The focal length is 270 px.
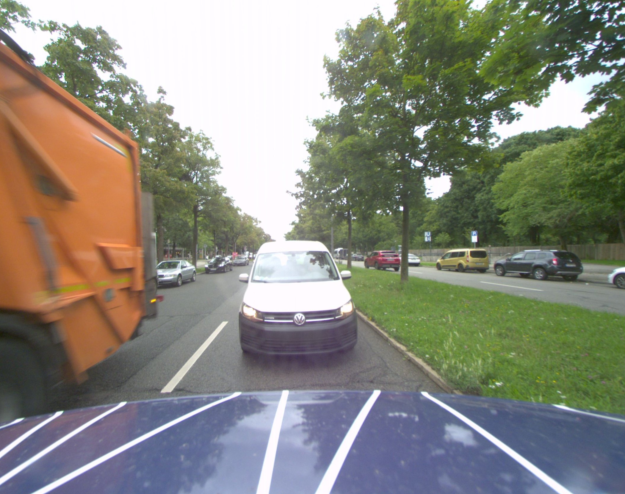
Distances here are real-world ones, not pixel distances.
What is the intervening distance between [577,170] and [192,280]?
78.0 ft

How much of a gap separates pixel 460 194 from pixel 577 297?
5186 centimetres

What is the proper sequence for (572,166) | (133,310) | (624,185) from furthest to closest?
(572,166) → (624,185) → (133,310)

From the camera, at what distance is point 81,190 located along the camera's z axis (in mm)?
2630

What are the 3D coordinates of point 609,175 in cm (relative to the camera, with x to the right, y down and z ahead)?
(1532, -369, 1595)

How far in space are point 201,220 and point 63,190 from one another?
26318 mm

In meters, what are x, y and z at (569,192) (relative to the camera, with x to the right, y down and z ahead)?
(15.48, -3.30, 18.35)

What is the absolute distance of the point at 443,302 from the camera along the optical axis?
7.72 m

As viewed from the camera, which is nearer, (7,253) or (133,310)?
(7,253)

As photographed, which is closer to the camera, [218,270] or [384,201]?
[384,201]

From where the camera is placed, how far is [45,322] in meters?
1.94

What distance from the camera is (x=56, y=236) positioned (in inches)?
88.8

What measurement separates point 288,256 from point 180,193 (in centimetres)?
1583

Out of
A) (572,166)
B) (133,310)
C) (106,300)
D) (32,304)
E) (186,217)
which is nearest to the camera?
(32,304)

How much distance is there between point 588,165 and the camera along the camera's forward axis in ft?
57.6

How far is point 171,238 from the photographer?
51.5 metres

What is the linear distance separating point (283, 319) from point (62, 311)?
7.66 ft

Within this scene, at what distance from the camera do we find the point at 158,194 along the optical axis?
64.3 feet

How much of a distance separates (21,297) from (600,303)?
1330cm

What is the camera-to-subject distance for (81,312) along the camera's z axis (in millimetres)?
2487

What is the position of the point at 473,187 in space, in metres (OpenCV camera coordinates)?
(30.22, -11.21, 55.55)

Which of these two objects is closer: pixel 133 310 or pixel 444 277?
pixel 133 310

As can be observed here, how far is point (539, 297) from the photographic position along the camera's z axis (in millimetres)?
10174
